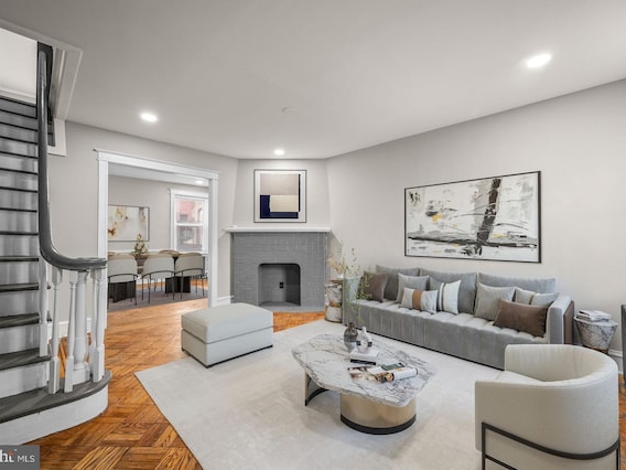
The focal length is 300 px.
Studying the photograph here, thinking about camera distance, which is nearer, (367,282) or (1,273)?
(1,273)

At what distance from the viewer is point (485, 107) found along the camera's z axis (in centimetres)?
342

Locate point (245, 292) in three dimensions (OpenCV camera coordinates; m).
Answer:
(-1.20, 1.03, 5.43)

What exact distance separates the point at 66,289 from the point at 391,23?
4.47 metres

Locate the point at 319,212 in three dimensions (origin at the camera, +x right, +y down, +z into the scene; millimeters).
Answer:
(119, -420, 5687)

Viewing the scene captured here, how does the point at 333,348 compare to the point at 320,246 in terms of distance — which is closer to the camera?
the point at 333,348

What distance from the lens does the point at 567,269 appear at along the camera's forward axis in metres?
3.11

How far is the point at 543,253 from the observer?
3252 millimetres

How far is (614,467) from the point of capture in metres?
1.44

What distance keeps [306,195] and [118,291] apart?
4.14 m

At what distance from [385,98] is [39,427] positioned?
12.6 ft

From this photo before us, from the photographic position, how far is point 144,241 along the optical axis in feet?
26.4

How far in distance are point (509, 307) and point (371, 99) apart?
99.8 inches

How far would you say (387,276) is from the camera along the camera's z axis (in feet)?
14.2

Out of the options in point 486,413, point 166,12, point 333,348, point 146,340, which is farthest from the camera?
point 146,340

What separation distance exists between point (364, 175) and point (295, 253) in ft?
5.94

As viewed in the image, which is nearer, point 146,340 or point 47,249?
point 47,249

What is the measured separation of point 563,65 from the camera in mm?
2565

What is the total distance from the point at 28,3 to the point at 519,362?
155 inches

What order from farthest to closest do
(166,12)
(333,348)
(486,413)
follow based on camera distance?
(333,348)
(166,12)
(486,413)

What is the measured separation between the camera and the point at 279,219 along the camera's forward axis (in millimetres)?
5625

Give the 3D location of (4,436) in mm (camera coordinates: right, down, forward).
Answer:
(-1778, 1163, 1777)

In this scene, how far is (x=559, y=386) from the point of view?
1.40 metres
